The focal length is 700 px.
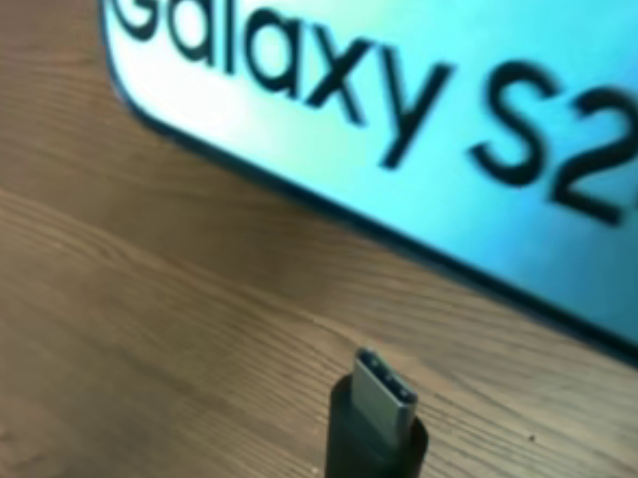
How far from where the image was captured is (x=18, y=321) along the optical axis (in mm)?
549

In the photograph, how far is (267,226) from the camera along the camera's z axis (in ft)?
1.508

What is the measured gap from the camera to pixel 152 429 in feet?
1.519

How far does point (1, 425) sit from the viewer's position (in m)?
0.531

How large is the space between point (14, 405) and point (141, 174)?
0.196 meters

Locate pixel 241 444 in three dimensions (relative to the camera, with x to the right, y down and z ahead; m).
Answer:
(-0.047, 0.126, 0.428)

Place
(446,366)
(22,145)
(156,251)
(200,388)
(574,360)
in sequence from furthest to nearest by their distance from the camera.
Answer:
(22,145) > (156,251) > (200,388) > (446,366) > (574,360)

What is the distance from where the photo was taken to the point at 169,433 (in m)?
0.456

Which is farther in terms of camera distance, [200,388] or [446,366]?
[200,388]

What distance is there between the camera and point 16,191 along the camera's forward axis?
0.588 meters

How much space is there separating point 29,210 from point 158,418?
21.7cm

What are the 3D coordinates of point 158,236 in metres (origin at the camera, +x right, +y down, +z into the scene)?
(-0.110, -0.001, 0.502)

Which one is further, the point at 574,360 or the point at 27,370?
the point at 27,370

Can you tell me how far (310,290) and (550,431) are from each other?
0.165 meters

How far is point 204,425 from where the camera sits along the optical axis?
1.457 ft

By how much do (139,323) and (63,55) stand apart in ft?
0.817

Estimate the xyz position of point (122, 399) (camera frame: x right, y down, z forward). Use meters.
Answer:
(-0.133, 0.109, 0.482)

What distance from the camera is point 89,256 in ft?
1.739

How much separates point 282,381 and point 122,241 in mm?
172

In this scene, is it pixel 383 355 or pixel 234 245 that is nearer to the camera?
pixel 383 355

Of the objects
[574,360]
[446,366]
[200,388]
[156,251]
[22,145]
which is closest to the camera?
[574,360]

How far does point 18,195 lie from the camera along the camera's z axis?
0.586 metres

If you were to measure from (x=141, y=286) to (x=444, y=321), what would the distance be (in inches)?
8.79
